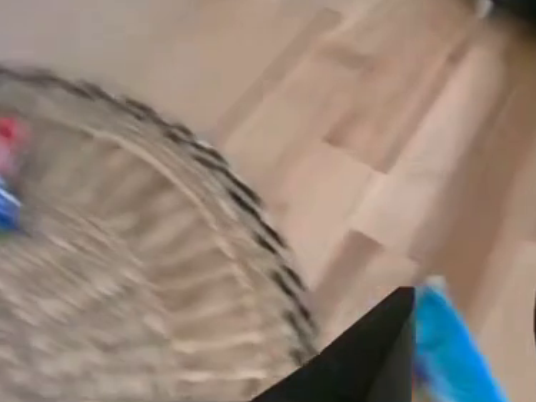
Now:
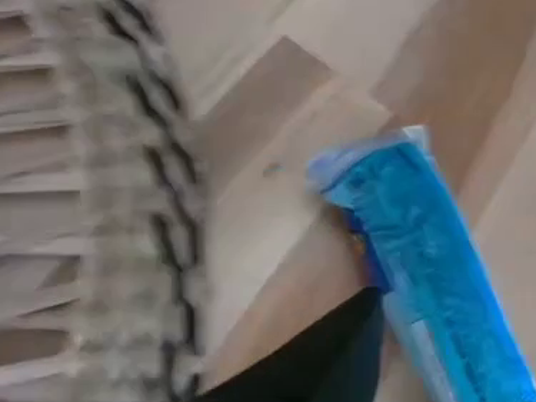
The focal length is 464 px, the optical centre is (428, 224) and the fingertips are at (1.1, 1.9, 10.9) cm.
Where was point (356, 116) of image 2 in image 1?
[398, 272]
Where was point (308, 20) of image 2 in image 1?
[365, 215]
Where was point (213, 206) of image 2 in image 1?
[323, 340]
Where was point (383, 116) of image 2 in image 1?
[415, 269]
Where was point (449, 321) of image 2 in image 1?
[465, 398]
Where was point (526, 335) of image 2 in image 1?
out of view
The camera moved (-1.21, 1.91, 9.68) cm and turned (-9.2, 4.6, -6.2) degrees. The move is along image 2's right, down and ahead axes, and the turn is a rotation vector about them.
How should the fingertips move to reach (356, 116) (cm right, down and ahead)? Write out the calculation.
Match in image 1: (398, 272)
Lens distortion: small
Without the rotation = (398, 272) rotated by (9.2, -4.6, 6.2) degrees = (359, 192)
Shift in y = 192 - 116 = 76 px
Pixels from centre = 192 - 224 = -32 px
Depth = (focal length · move down - pixels from centre · move ahead) / shift = (464 · 1.91 - (-32) · 9.68) / 76 = (886.24 - (-309.76)) / 76 = 1196 / 76 = 15.7 cm
Right of the camera = (x - centre x) · depth / focal length = (356 - 428) · 15.7 / 464 = -2.4 cm
Down from the camera = (y - centre y) · depth / focal length = (116 - 224) · 15.7 / 464 = -3.7 cm
From the fingertips = (right, down, depth) - fingertips = (-2.4, -3.7, 15.7) - (1.1, 1.9, 10.9) = (-3.5, -5.6, 4.8) cm
Would the fingertips close on that exact spot? no
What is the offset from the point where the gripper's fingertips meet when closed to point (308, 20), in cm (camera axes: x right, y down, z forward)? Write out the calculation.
Match in image 1: (365, 215)
Lens distortion: small
Without the rotation = (365, 215) rotated by (9.2, -4.6, 6.2) degrees = (331, 130)
Shift in y = 130 - 20 = 110 px
Pixels from centre = 130 - 224 = -94 px
Depth = (focal length · move down - pixels from centre · move ahead) / shift = (464 · 1.91 - (-94) · 9.68) / 110 = (886.24 - (-909.92)) / 110 = 1796.16 / 110 = 16.3 cm
Right of the camera = (x - centre x) · depth / focal length = (308 - 428) · 16.3 / 464 = -4.2 cm
Down from the camera = (y - centre y) · depth / focal length = (20 - 224) · 16.3 / 464 = -7.2 cm
From the fingertips = (right, down, depth) - fingertips = (-4.2, -7.2, 16.3) - (1.1, 1.9, 10.9) = (-5.3, -9.1, 5.4) cm
Would the fingertips close on that exact spot? no
